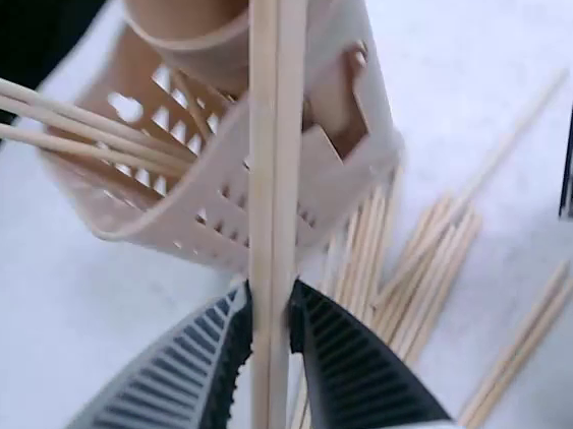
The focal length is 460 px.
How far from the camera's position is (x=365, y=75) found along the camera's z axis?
0.221 meters

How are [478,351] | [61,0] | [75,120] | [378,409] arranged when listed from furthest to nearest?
[61,0]
[478,351]
[75,120]
[378,409]

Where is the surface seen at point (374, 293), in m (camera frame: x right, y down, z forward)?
(0.057, 0.051, 0.299)

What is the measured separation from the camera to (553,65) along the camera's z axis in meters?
0.299

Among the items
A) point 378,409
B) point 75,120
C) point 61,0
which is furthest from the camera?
point 61,0

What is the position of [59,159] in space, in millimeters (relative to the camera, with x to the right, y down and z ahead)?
(-100, -24, 203)

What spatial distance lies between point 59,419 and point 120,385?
1.060 feet

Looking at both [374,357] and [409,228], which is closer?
[374,357]

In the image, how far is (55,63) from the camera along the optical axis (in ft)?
2.193

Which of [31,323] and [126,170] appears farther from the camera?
[31,323]

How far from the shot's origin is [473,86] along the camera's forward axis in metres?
0.312

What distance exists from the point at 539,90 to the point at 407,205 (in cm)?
11.1

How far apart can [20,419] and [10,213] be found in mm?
173

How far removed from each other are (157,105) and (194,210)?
0.252ft

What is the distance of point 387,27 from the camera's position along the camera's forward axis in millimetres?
343

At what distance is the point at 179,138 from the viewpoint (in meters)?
0.255

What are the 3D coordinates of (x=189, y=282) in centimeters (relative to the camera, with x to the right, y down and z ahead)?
(-7.3, 5.1, 34.5)

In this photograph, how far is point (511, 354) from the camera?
0.268 m

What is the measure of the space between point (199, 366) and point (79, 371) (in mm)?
310

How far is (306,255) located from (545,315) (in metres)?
0.146

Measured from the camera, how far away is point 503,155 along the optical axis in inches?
11.70

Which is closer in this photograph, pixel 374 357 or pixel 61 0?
pixel 374 357

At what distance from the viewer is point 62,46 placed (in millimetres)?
666
